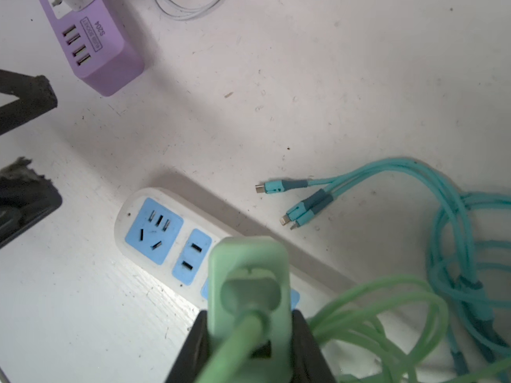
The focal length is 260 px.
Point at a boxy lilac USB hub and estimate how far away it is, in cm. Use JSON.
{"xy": [104, 58], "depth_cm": 21.3}
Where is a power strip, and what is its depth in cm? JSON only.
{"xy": [166, 234], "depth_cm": 18.5}
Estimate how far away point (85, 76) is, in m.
0.21
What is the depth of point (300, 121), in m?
0.21
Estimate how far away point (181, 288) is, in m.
0.18
